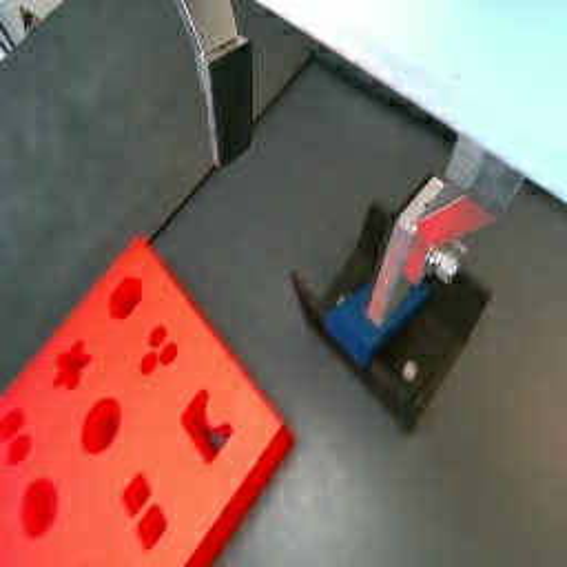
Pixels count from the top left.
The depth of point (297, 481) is 294 mm.
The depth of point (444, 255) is 104 mm.
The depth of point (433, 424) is 284 mm.
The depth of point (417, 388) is 289 mm.
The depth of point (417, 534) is 259 mm.
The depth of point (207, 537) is 254 mm.
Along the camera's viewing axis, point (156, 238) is 438 mm out.
